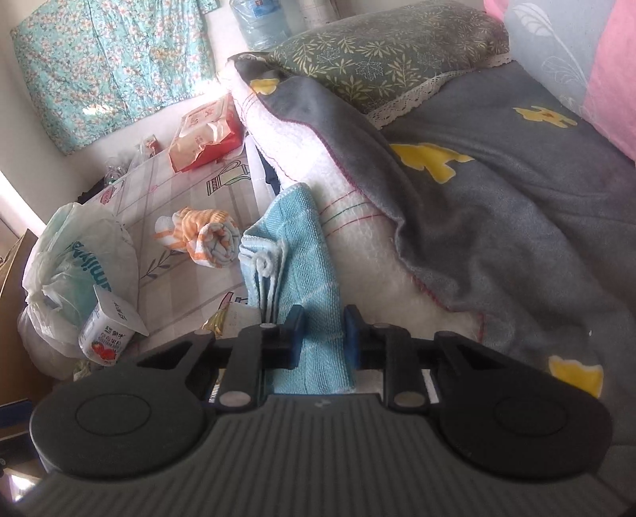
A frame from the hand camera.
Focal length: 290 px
Q1. The light blue cloth at (301, 254) and point (485, 183): which is further from the camera?
A1. point (485, 183)

Q2. between point (401, 149) and point (408, 325) which is further from camera
A2. point (401, 149)

Q3. how far away is point (452, 218) from the camera in this shot
A3. 19.6 centimeters

Q4. How far back from the lens is point (142, 202)?
A4. 43.8 centimeters

Q5. What's the depth of point (357, 140) in this frame?
A5. 21.9 centimeters

Q6. what depth is point (242, 51) at
A6. 148.3 centimeters

